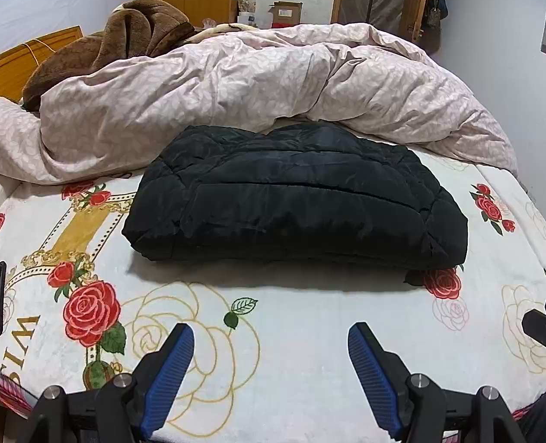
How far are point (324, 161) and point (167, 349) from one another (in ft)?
0.975

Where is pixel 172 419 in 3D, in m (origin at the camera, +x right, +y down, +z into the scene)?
(-0.102, 0.194, 0.197)

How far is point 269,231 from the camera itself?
29.4 centimetres

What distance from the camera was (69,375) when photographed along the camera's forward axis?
20.3cm

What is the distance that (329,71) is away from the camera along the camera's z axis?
615mm

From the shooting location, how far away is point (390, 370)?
2.96 inches

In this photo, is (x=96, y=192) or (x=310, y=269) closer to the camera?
(x=310, y=269)

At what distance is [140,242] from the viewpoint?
0.299m

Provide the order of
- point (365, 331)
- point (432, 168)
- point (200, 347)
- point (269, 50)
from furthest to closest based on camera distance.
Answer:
point (432, 168)
point (269, 50)
point (200, 347)
point (365, 331)

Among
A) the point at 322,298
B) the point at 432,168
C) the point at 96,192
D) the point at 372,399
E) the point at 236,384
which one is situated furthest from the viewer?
the point at 432,168

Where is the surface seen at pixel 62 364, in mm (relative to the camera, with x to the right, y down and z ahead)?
(-258, 162, 210)

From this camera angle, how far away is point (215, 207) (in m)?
0.299

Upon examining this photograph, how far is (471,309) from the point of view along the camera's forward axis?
0.317 meters

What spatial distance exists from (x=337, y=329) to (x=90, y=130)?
55.3 cm

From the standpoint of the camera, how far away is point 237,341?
272 millimetres

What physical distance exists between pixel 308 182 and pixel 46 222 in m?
0.489

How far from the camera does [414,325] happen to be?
301 mm

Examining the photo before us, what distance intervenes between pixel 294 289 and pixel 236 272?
7.9cm

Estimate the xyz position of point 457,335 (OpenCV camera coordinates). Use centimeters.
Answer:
(26.7, 15.2, 28.7)

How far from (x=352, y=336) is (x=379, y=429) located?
21.4 centimetres

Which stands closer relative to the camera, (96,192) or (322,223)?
(322,223)

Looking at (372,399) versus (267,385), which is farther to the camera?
(267,385)

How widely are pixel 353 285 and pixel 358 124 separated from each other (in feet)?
1.701
